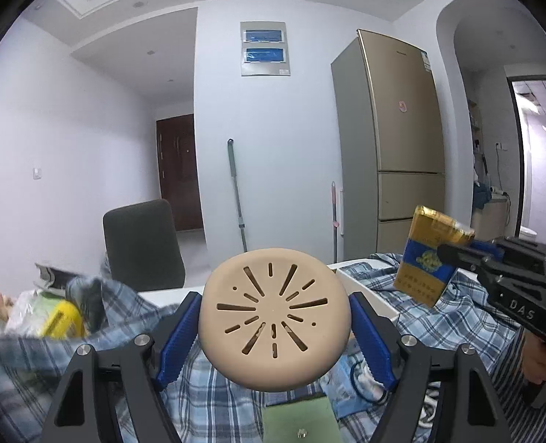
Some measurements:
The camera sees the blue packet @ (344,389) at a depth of 17.1 cm.
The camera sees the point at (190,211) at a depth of 391.3 cm.
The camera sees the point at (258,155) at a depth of 139.4 cm.
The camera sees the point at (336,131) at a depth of 142.2 cm.
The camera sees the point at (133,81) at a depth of 217.0 cm.
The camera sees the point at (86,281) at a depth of 22.2 cm.
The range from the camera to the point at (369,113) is 97.7 cm.
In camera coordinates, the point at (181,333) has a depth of 8.2 cm.
